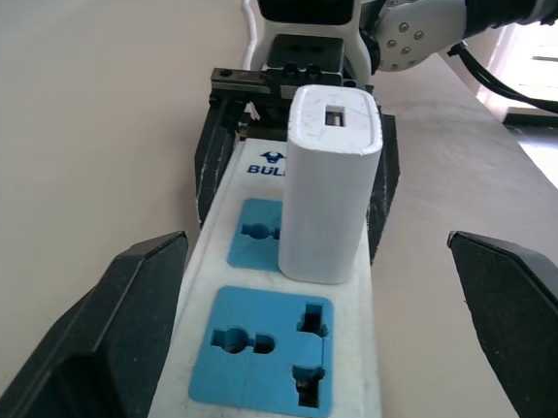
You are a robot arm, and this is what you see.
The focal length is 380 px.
farther from viewpoint pixel column 525, row 323 vs the white charger near column 330, row 181 ... the white charger near column 330, row 181
pixel column 199, row 167/pixel column 117, row 406 closer to camera ... pixel column 117, row 406
sensor-to-pixel column 207, row 377 distance ... 9.9 centimeters
z offset pixel column 383, row 13 from pixel column 211, row 267 ... 11.1 centimeters
